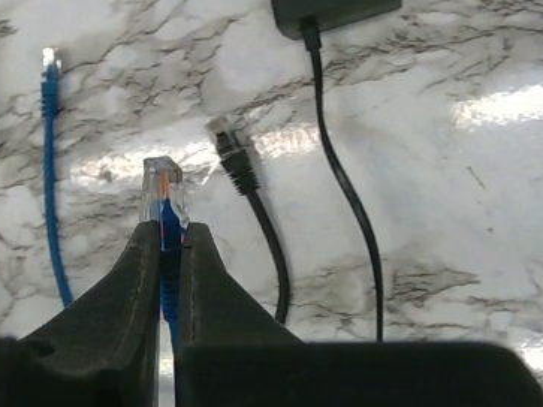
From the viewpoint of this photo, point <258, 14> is 31.4 cm away.
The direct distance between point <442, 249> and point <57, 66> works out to 24.5 cm.
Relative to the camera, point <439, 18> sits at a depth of 29.1 cm.
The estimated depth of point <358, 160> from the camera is 30.6 cm.
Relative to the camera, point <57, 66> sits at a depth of 34.9 cm.
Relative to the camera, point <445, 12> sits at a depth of 29.0 cm.
